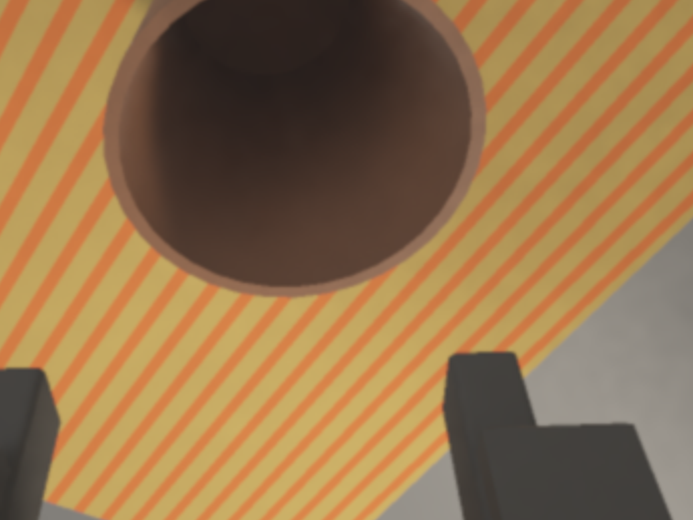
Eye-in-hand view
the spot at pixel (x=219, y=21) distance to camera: 25 cm
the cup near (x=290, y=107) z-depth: 24 cm
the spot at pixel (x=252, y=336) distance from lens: 32 cm
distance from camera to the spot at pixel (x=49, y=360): 31 cm
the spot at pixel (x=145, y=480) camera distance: 36 cm
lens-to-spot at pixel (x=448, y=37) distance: 16 cm
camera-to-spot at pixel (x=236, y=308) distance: 31 cm
